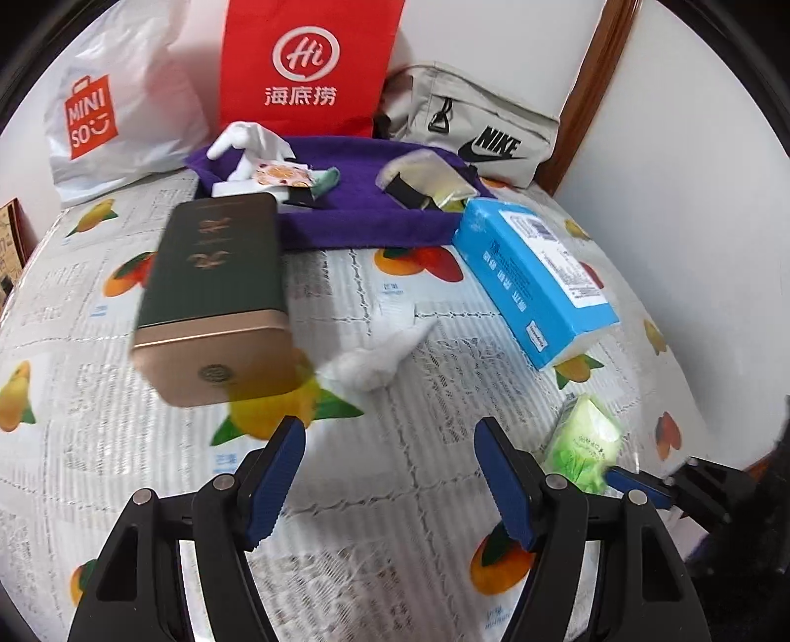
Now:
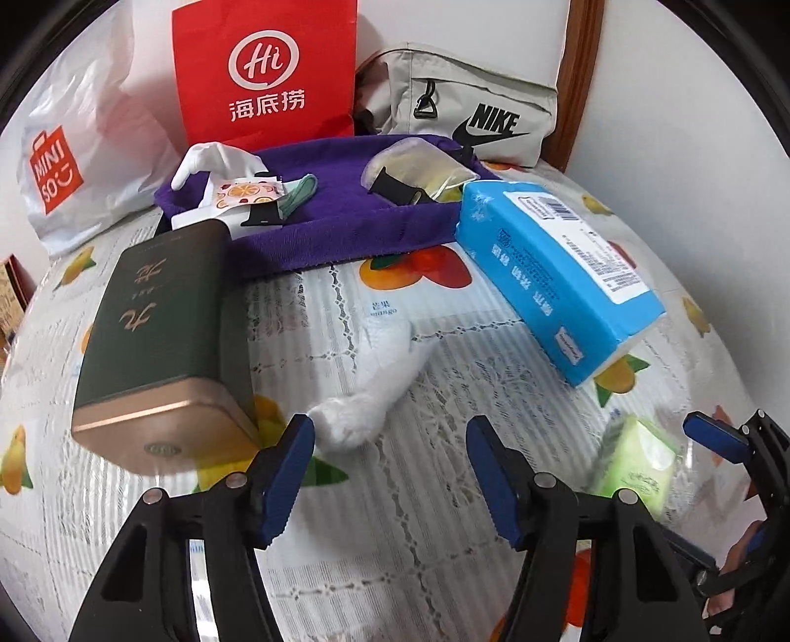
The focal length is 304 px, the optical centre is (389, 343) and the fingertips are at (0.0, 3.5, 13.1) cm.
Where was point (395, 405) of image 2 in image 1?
[401, 362]
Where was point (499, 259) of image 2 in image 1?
[488, 263]
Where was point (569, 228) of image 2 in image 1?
[548, 246]
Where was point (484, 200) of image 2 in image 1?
[482, 215]
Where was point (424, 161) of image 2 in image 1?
[434, 172]
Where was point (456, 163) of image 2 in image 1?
[461, 179]
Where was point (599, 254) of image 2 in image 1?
[569, 270]
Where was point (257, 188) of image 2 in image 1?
[293, 173]
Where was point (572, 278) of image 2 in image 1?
[545, 284]
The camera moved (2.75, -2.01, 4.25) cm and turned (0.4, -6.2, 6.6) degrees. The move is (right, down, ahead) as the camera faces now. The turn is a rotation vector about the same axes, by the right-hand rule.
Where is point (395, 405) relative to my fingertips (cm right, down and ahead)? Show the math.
In image 1: (401, 362)
Lens distortion: small
Without the rotation = (401, 362) rotated by (-0.4, 6.2, -6.6) degrees = (436, 361)
Shift in y = 361 − 405 = -44 px
Pixels from centre = 361 − 343 = 18 px
Depth = (focal length × move down − pixels from centre × move ahead) ÷ shift = (304 × (-2.01) − 18 × 4.25) ÷ (-44) = (-611.04 − 76.5) ÷ (-44) = -687.54 ÷ (-44) = 15.6 cm
Right of the camera = (x − centre x) × depth ÷ focal length = (395 − 389) × 15.6 ÷ 304 = 0.3 cm
Down from the camera = (y − centre y) × depth ÷ focal length = (405 − 343) × 15.6 ÷ 304 = 3.2 cm
Offset = (right, down, depth) − fingertips = (0.3, 3.2, 15.6) − (0.0, 3.5, 13.1) = (0.3, -0.3, 2.5) cm
Between the fingers? no
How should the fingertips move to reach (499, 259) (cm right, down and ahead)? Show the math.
In image 1: (488, 263)
Lens distortion: small
Without the rotation = (488, 263) rotated by (-0.4, 6.2, -6.6) degrees = (515, 249)
Shift in x = 515 − 499 = 16 px
Pixels from centre = 515 − 389 = 126 px
Depth = (focal length × move right − pixels from centre × move ahead) ÷ shift = (304 × 2.75 − 126 × 4.25) ÷ 16 = (836 − 535.5) ÷ 16 = 300.5 ÷ 16 = 18.8 cm
Right of the camera ≈ 7.3 cm
Down from the camera ≈ -5.6 cm
Offset = (right, down, depth) − fingertips = (7.3, -5.6, 18.8) − (0.0, 3.5, 13.1) = (7.3, -9.1, 5.7) cm
Between the fingers? no
